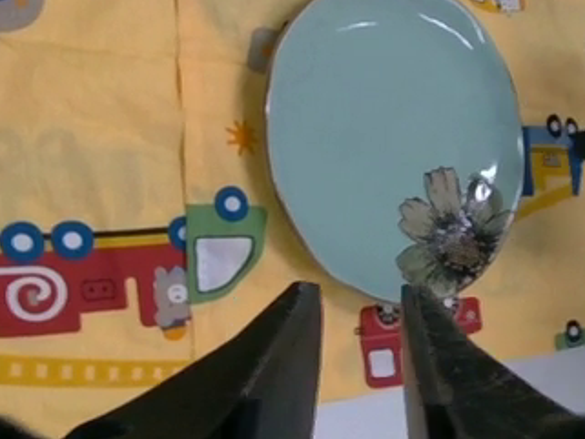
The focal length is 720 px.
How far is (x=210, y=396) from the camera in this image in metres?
0.088

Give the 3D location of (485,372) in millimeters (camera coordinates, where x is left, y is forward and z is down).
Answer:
(-25, 91, 20)

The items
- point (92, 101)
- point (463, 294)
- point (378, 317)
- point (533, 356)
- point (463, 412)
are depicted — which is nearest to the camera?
point (463, 412)

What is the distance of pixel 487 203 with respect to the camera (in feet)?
1.506

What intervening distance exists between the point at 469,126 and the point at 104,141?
0.233 m

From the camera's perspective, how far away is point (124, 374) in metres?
0.349

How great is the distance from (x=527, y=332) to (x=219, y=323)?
236 millimetres

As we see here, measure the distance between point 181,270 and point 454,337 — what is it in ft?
0.891

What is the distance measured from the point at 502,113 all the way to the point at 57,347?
0.306m

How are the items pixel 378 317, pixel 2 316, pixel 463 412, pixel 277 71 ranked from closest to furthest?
pixel 463 412 → pixel 2 316 → pixel 277 71 → pixel 378 317

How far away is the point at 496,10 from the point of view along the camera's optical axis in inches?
19.32

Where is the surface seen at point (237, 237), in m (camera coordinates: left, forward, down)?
(0.028, 0.380, 0.010)

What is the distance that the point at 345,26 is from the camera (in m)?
0.410

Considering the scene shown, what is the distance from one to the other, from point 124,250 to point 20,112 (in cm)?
7.7

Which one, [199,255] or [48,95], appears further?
[199,255]

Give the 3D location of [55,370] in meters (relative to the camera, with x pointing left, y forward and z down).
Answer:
(0.105, 0.334, 0.068)

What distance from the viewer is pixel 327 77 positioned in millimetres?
406

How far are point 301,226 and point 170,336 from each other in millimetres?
87

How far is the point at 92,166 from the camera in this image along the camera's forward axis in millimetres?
346

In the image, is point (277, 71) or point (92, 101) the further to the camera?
point (277, 71)

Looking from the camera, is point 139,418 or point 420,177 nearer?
point 139,418

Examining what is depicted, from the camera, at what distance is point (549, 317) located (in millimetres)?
502

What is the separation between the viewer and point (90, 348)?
342mm
